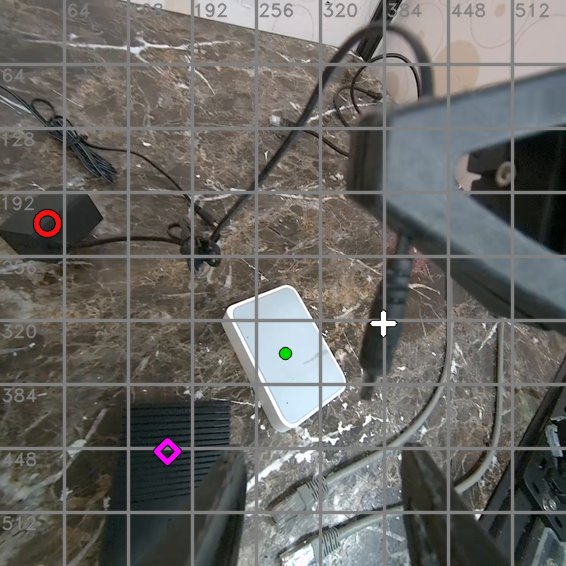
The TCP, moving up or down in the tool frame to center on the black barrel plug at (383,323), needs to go 4.8 cm up.
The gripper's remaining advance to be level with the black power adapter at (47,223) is 15.4 cm.
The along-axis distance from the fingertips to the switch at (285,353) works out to 15.1 cm.
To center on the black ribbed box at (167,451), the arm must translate left.
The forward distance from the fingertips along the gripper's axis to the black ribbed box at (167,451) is 7.0 cm.
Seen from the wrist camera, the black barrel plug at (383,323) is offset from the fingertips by 1.5 cm right.
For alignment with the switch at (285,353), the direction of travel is left.
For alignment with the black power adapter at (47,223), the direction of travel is left.
